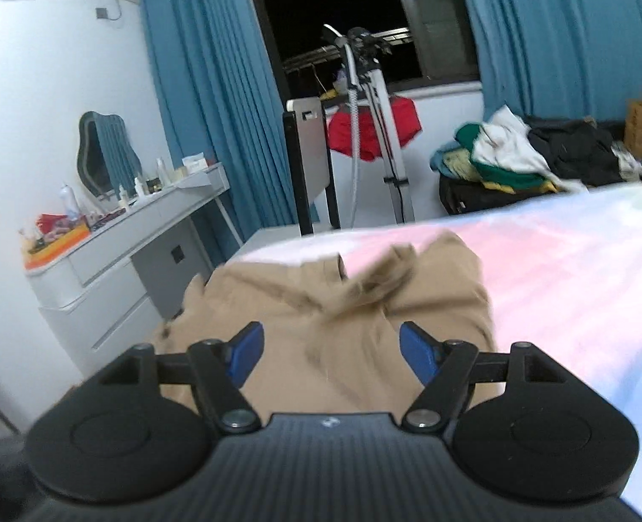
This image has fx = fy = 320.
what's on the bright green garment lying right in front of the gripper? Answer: the garment right in front of the gripper is actually tan, not bright green.
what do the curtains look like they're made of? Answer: some kind of fabric
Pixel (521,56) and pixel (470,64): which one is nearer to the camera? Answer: pixel (521,56)
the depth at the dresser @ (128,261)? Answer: about 1.06 m
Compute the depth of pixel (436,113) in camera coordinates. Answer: about 1.39 m
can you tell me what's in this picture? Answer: it's a bedroom seen from behind a black and blue gripper, with a tan garment lying on a pastel bed, a white vanity with a mirror, blue curtains, and a pile of clothes near the window.
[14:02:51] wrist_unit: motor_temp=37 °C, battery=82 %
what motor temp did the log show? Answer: the log shows a motor temp of 37 °C.
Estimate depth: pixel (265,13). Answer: about 1.43 m
